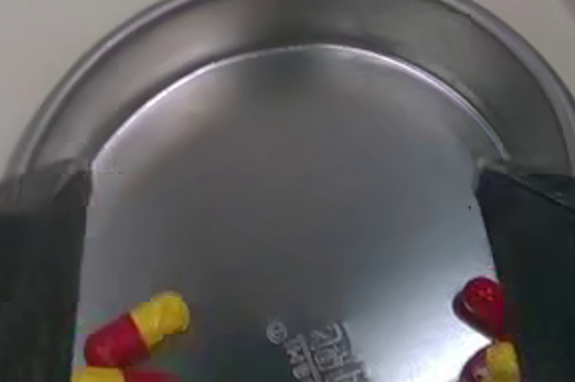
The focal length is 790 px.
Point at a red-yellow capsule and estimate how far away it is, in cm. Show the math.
Pixel: (119, 345)
Edges: (88, 363), (186, 304)
Apparent size = √((186 - 88)² + (363 - 304)²) = 114 px
True size ≈ 2.1 cm
Depth = focal length · true size / apparent size = 790 · 2.1 / 114 = 14.6 cm
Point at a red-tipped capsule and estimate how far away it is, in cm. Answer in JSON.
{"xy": [479, 305], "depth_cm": 14.8}
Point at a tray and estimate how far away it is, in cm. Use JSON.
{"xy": [283, 129], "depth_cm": 17.3}
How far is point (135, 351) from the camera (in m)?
0.145
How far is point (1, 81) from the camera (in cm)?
18.7
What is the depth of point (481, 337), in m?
0.147
